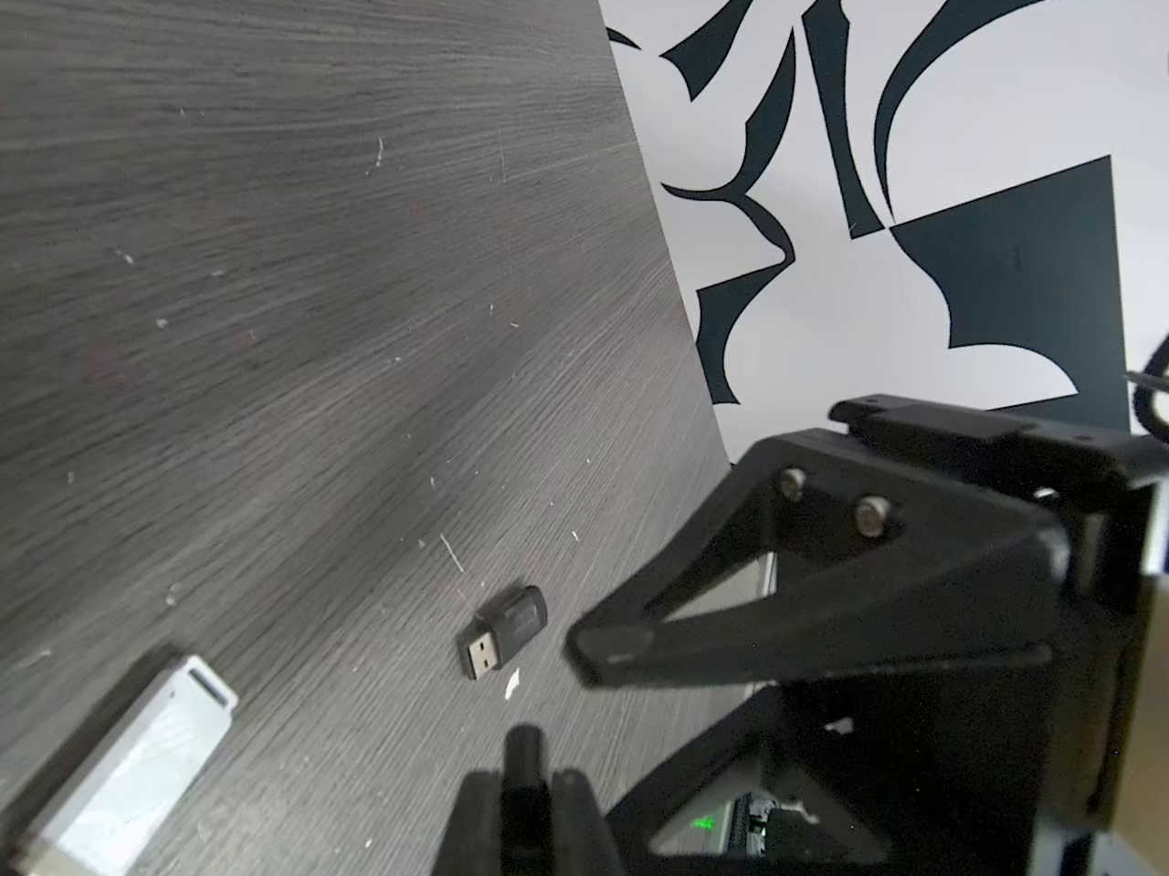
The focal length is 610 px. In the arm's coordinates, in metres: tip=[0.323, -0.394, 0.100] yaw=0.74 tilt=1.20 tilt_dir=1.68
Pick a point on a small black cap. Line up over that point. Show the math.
Small black cap: at (521, 760)
Where the gripper would land: (212, 787)
Error right in the picture ≈ -0.007 m (measured parallel to the ground, though from here the point appears right of the landing spot)
Error up in the picture ≈ 0.007 m
Picture right, in the arm's axes = (cos(yaw), sin(yaw)) = (cos(0.74), sin(0.74)) = (0.738, 0.674)
Picture up, in the arm's axes = (-sin(yaw), cos(yaw)) = (-0.674, 0.738)
Move = error right * picture right + error up * picture up = -0.007 * (0.738, 0.674) + 0.007 * (-0.674, 0.738) = (-0.010, 0.000) m
New position = tip + move = (0.323, -0.394) + (-0.010, 0.000) = (0.313, -0.394) m
Distance to move = sqrt((-0.010)^2 + 0.000^2) = 0.010 m
Lined up already (within 0.02 m)? 0.010 < 0.02, so yes
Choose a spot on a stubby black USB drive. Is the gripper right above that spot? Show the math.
Stubby black USB drive: at (506, 643)
Where the gripper would land: (212, 787)
Error right in the picture ≈ 0.105 m
Error up in the picture ≈ 0.039 m
Picture right, in the arm's axes = (cos(yaw), sin(yaw)) = (cos(0.74), sin(0.74)) = (0.738, 0.674)
Picture up, in the arm's axes = (-sin(yaw), cos(yaw)) = (-0.674, 0.738)
Move = error right * picture right + error up * picture up = 0.105 * (0.738, 0.674) + 0.039 * (-0.674, 0.738) = (0.051, 0.100) m
New position = tip + move = (0.323, -0.394) + (0.051, 0.100) = (0.374, -0.294) m
Distance to move = sqrt(0.051^2 + 0.100^2) = 0.112 m
Lined up (within 0.02 m)? 0.112 >= 0.02, so no
